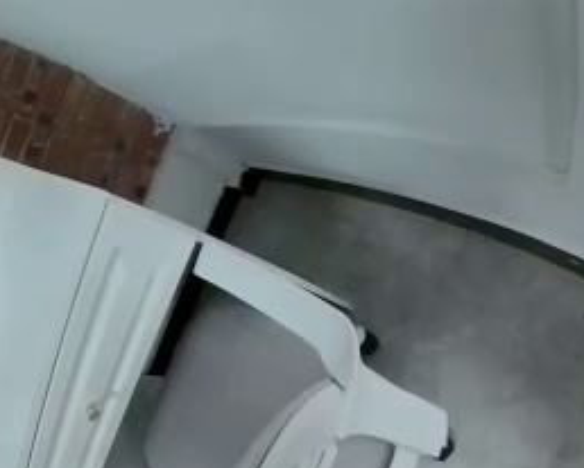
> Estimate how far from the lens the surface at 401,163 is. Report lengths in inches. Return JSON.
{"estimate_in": 29.4}
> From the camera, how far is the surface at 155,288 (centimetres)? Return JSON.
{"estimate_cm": 44.3}
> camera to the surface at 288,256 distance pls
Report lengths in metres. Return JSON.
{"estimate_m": 1.098}
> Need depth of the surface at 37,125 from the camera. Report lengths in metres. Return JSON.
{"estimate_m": 0.789}
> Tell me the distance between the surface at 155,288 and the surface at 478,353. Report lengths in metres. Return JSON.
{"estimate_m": 0.694}
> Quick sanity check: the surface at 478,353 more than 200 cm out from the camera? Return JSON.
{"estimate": false}
